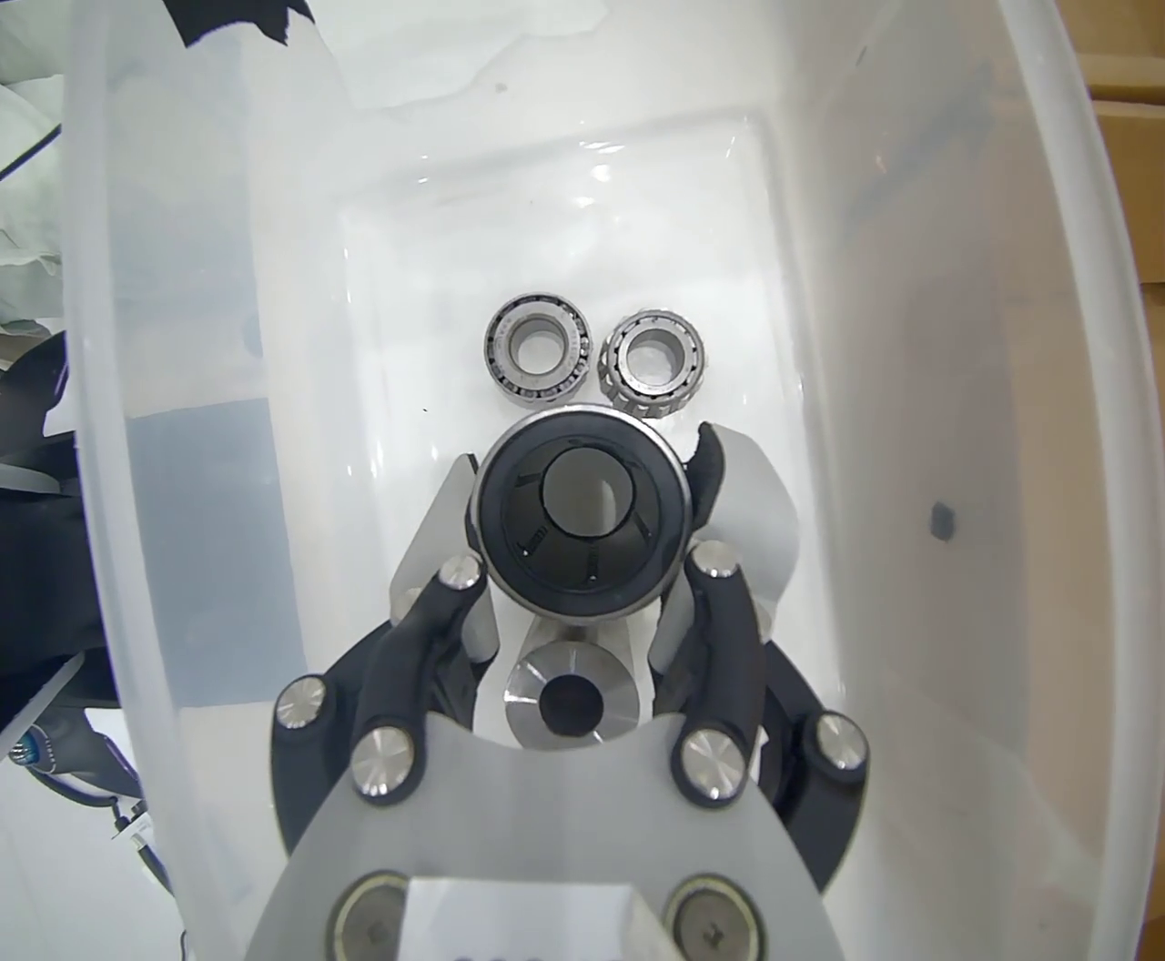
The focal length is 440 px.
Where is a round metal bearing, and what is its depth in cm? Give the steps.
Position in the image: (531, 318)
Endpoints: (484, 350), (591, 350)
Apparent span = 591 - 484 = 107 px
Actual span ≈ 3.7 cm
Depth = focal length × actual span / apparent span = 440 × 3.7 / 107 = 15.2 cm
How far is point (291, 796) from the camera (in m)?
0.061
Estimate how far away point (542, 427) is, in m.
0.102
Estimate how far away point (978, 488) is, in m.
0.093
